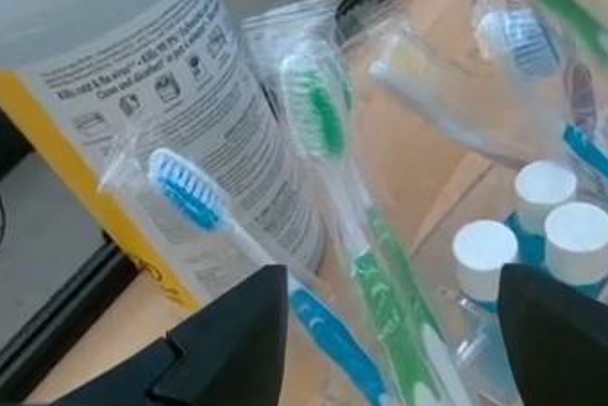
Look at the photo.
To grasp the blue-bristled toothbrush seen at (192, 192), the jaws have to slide left.
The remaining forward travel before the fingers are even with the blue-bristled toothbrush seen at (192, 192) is 6.3 centimeters.
